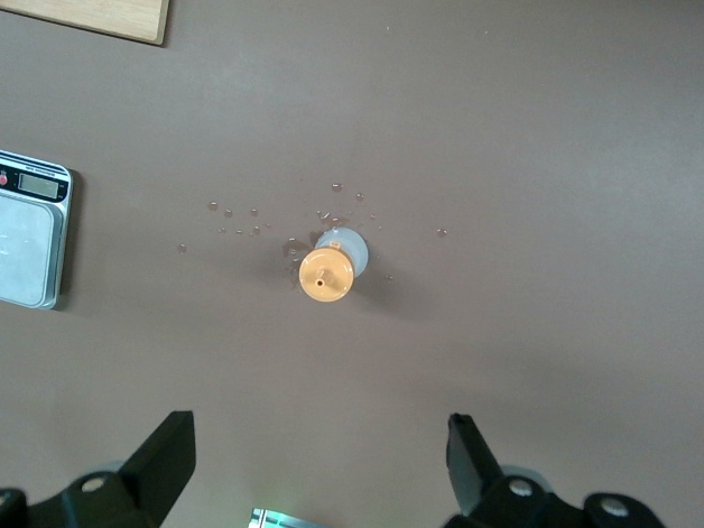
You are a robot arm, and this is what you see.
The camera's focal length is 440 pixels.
lens-to-scale at <25, 242> distance	58 cm
depth to point <385, 371>	60 cm
lens-to-point <85, 443> distance	66 cm
depth of point <59, 465>	67 cm
